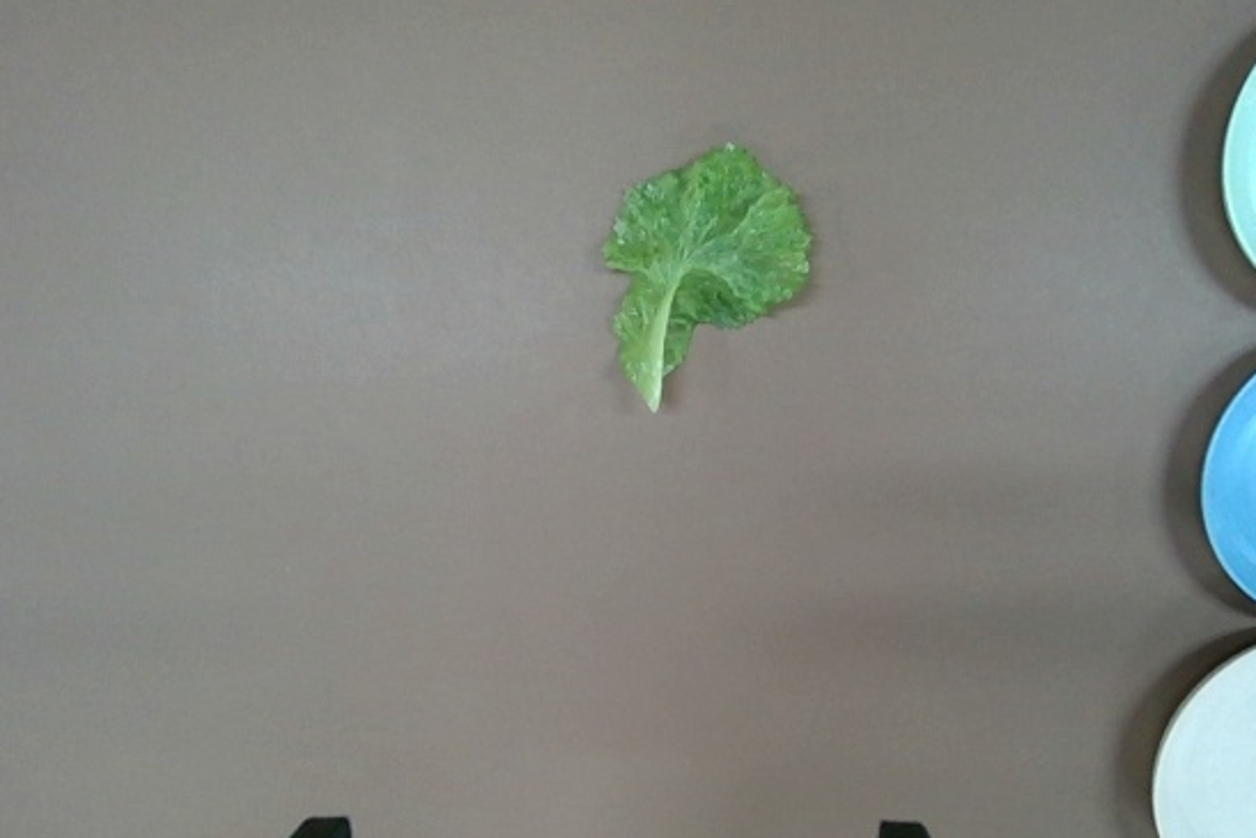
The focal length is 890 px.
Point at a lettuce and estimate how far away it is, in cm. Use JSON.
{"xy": [706, 251], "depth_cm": 56.9}
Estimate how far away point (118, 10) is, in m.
0.57
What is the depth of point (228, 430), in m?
0.62
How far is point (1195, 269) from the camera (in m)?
0.58
